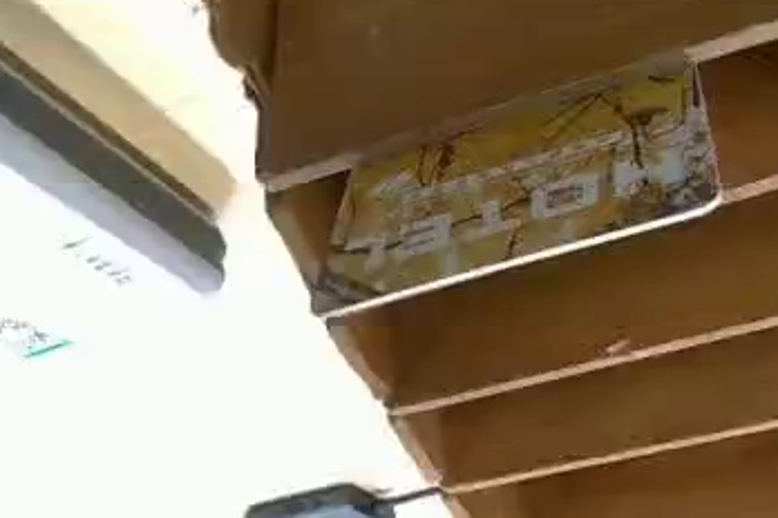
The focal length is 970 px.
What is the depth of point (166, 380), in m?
0.39
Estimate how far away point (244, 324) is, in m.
0.36
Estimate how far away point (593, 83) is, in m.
0.14
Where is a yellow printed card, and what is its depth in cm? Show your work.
Pixel: (519, 186)
Edge pixels: (333, 232), (709, 126)
Size in the image = √((709 - 333)² + (232 - 126)²) = 391 px
True size ≈ 5.4 cm
Distance from the camera = focal length · true size / size in the image = 970 · 5.4 / 391 = 13.4 cm
